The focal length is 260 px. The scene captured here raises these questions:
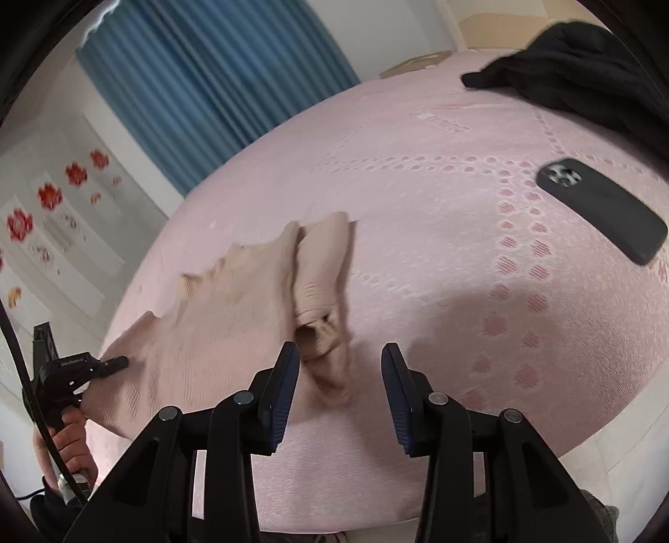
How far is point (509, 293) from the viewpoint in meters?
0.144

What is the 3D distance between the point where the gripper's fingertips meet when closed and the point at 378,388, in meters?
0.042

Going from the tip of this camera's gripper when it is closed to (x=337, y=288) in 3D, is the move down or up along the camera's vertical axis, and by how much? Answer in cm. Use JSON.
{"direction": "up", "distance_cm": 3.3}

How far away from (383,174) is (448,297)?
0.221m

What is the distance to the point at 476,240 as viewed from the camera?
183 millimetres

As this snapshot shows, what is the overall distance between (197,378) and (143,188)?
277.1cm

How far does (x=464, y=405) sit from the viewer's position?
0.385 feet

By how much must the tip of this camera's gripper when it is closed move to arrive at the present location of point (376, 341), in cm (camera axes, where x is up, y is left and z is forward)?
(-0.3, -2.4, 4.3)

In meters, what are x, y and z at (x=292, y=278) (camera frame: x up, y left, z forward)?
(0.006, 0.043, 0.236)

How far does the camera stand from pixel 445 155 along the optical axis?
285 mm

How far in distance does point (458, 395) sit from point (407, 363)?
0.129ft

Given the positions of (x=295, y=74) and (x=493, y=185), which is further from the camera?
(x=295, y=74)

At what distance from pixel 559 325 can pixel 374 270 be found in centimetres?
15.1

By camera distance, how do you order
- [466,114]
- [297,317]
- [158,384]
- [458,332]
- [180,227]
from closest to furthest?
1. [458,332]
2. [297,317]
3. [158,384]
4. [466,114]
5. [180,227]

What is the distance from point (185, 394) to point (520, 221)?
1.140 ft

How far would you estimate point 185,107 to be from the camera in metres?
1.501

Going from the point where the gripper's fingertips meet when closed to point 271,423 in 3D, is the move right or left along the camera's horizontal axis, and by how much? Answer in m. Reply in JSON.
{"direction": "left", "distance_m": 0.022}

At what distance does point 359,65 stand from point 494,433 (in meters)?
2.356

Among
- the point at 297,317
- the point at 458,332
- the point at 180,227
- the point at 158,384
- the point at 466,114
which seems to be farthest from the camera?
the point at 180,227

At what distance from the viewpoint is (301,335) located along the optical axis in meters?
0.202

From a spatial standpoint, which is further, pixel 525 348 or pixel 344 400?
pixel 344 400

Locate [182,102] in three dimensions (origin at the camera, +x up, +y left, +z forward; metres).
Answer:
(1.536, 1.316, 1.455)

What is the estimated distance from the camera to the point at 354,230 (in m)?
0.268

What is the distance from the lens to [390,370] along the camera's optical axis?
0.099 metres

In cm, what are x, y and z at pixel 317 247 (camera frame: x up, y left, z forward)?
(3.7, 2.2, 25.6)

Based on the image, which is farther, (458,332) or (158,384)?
(158,384)

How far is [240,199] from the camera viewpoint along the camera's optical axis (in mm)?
580
